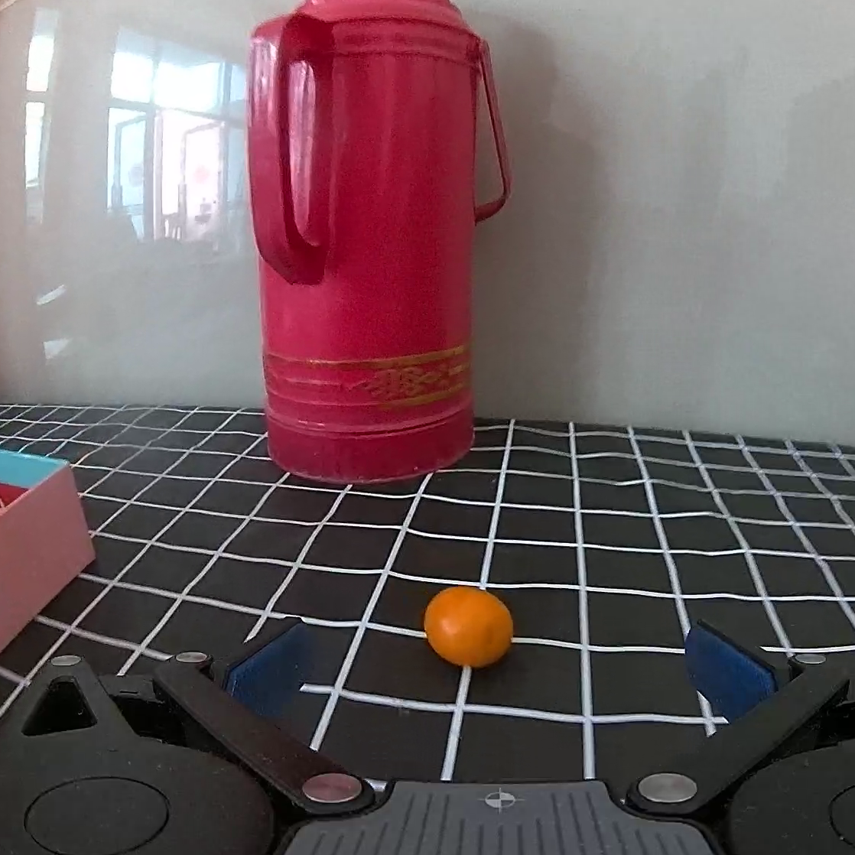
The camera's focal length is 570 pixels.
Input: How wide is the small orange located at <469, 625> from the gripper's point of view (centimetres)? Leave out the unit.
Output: 3.2
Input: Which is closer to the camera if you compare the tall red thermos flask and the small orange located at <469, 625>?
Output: small orange
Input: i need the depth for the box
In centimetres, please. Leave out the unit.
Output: 17.7
